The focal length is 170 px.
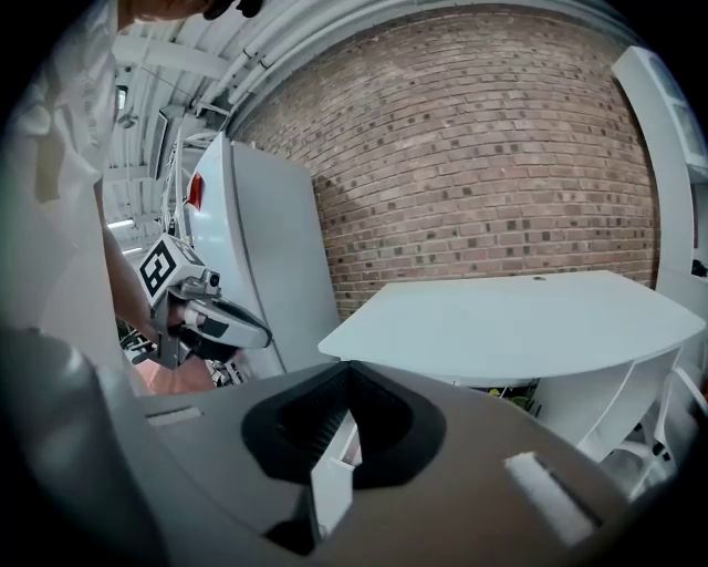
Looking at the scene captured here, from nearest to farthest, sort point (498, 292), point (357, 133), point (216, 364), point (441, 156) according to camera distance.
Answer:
1. point (498, 292)
2. point (441, 156)
3. point (357, 133)
4. point (216, 364)

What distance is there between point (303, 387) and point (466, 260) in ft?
2.77

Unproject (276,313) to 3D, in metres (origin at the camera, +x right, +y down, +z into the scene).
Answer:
(-0.323, 0.136, 0.649)

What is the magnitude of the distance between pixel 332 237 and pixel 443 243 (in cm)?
62.8

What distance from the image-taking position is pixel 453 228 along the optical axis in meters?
0.69

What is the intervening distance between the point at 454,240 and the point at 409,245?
214 millimetres

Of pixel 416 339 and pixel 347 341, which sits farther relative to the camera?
pixel 347 341

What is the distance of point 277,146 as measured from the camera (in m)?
1.01

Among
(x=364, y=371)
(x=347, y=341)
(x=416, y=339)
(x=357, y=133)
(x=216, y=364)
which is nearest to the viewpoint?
(x=364, y=371)

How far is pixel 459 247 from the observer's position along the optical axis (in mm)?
697

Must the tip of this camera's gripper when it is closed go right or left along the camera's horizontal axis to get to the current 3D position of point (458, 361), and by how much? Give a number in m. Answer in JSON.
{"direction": "right", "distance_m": 0.209}

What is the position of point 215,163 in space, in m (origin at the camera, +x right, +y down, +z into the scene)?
(-0.516, -0.438, 0.436)

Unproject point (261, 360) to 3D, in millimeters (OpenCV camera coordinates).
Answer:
(-403, 346, 635)

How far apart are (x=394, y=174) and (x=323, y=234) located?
0.54 meters

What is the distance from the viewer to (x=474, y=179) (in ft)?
1.91

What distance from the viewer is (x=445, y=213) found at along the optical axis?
68.6cm

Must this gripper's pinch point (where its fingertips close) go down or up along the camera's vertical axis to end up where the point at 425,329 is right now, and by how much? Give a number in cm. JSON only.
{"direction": "down", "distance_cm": 7.6}

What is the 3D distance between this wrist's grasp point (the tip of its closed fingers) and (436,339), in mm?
336

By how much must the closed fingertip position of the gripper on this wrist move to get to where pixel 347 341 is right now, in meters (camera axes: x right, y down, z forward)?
(-0.009, 0.109, 0.325)

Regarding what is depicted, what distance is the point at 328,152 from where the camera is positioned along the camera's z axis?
859 mm

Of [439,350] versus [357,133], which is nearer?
[439,350]

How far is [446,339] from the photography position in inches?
13.85

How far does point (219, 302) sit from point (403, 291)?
26.72 inches

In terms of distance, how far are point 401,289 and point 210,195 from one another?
2.968 ft

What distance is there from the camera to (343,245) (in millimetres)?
985

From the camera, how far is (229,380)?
99.1cm

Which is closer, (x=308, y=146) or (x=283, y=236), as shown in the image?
(x=283, y=236)
